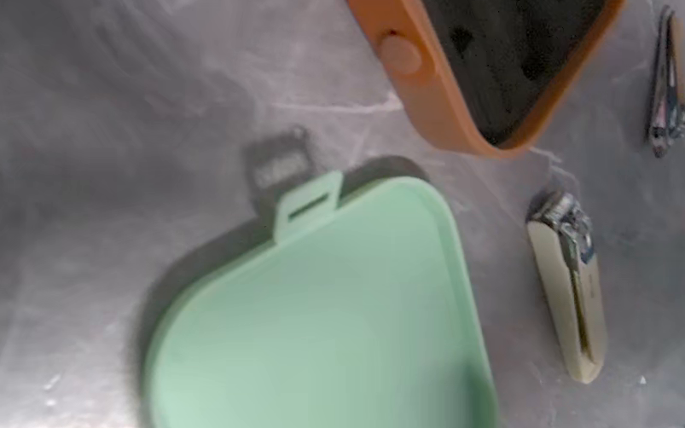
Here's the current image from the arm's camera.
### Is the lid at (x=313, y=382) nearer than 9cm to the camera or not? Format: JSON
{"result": false}

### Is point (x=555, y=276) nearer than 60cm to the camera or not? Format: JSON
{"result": true}

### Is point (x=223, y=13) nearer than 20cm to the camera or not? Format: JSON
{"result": true}

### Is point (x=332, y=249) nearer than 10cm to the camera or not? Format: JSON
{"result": false}

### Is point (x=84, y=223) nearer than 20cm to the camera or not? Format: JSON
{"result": true}

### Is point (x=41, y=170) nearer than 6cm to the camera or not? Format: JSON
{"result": false}

